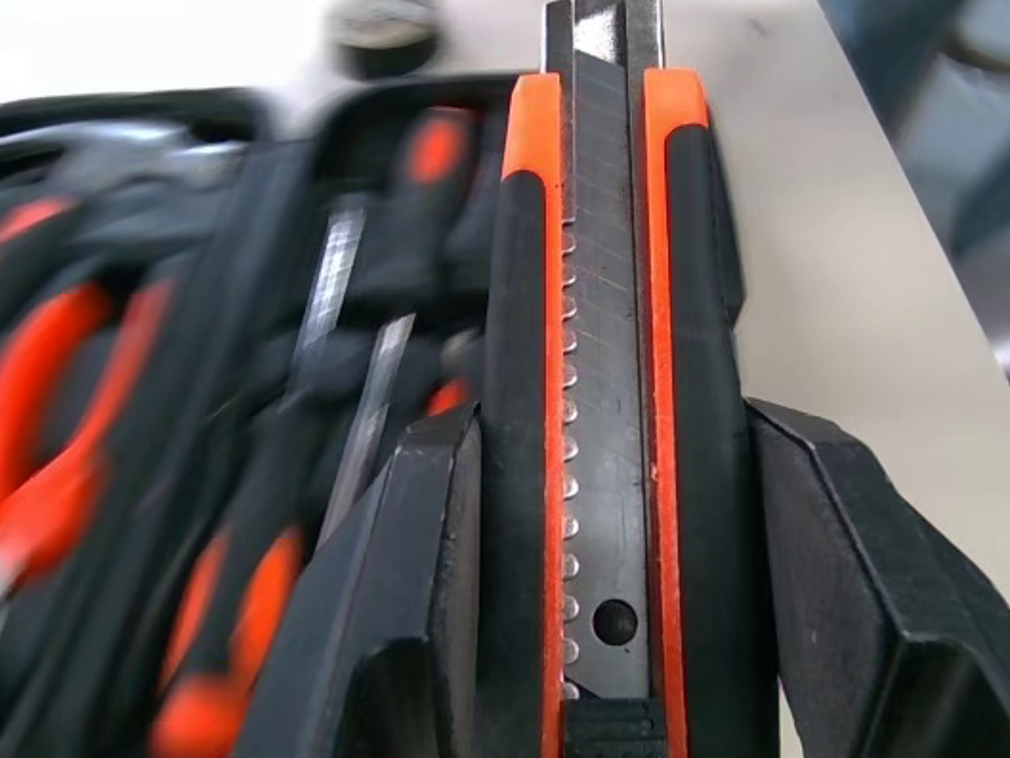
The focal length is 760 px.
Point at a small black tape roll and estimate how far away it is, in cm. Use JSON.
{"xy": [382, 14], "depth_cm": 28.2}
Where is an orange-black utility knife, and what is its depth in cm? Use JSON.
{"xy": [608, 407], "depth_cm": 9.3}
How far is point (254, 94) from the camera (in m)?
0.259
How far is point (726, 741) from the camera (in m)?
0.074
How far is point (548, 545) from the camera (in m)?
0.083
